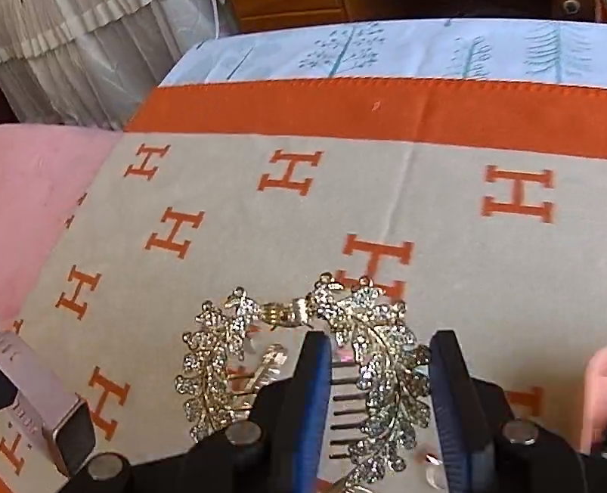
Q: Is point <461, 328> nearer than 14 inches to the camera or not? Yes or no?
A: Yes.
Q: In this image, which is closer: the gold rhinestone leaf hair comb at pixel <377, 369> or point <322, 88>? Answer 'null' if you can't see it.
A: gold rhinestone leaf hair comb at pixel <377, 369>
